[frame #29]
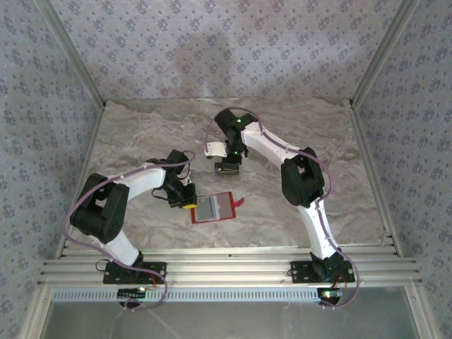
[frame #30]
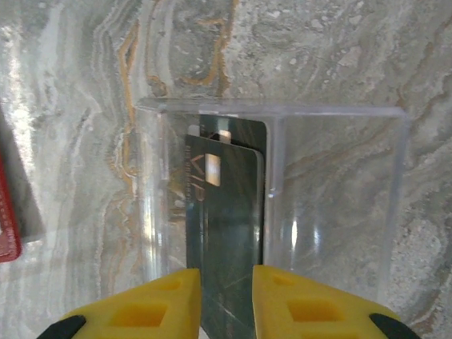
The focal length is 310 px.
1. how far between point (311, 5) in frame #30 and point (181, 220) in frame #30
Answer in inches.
Somewhere around 4 in.
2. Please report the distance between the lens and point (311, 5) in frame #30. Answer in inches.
Point (311, 5) in frame #30 sits about 5 in away.
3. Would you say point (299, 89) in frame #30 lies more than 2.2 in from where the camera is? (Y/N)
Y
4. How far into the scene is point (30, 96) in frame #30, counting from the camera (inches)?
5 in, roughly.
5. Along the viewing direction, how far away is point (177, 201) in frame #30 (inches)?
It's about 6 in away.
